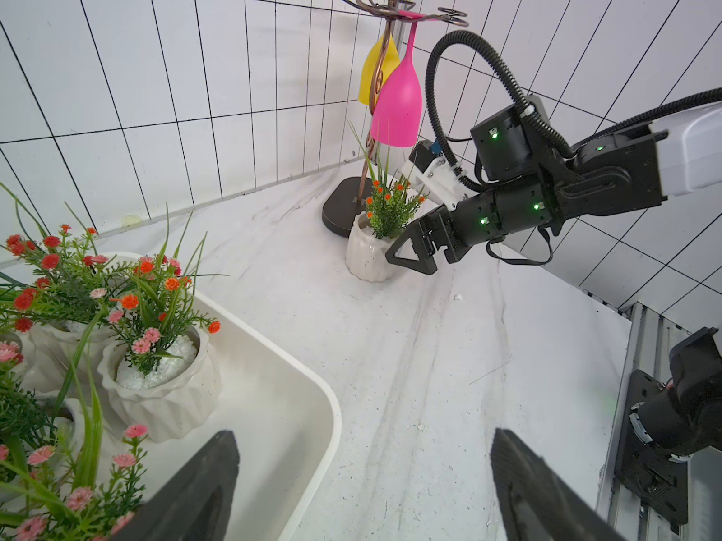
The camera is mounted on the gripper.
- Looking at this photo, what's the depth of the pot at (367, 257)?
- 47.8 cm.
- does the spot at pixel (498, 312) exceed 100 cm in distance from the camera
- No.
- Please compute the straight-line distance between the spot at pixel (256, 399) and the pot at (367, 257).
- 24.5 cm.
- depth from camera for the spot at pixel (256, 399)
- 34.0 cm.
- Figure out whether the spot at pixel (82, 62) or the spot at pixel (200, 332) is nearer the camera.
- The spot at pixel (200, 332).
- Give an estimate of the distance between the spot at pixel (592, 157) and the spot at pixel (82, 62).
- 58.9 cm.
